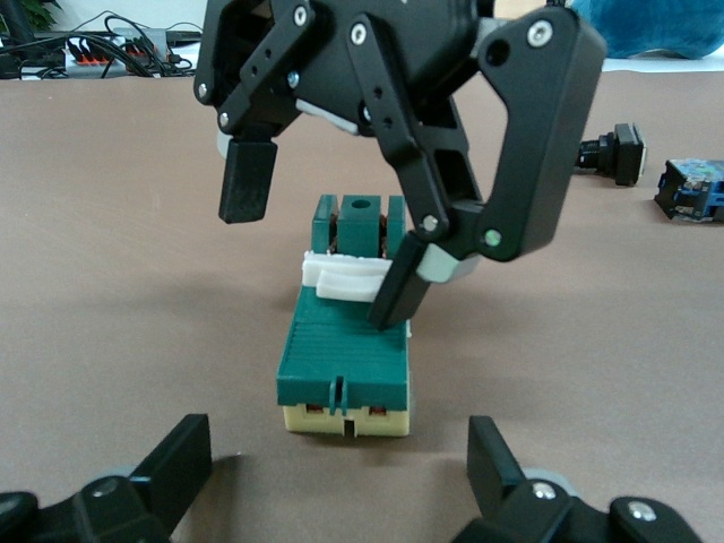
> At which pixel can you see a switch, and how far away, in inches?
(x=345, y=345), 5.9 inches
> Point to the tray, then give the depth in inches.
not in the image
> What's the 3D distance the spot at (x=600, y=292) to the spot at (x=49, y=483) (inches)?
9.7 inches
